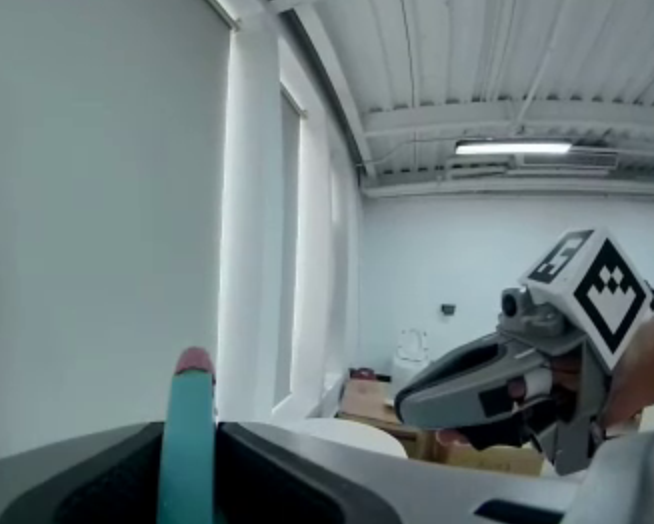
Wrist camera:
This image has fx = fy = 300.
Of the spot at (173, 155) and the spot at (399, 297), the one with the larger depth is the spot at (399, 297).
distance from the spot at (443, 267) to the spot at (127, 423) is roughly 401.9 centimetres
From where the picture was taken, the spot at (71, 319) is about 50.7 centimetres away.
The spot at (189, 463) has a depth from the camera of 7.1 centimetres.
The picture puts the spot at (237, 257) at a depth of 119.1 centimetres.
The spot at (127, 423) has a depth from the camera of 66.1 centimetres.
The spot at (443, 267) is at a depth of 410.8 centimetres.
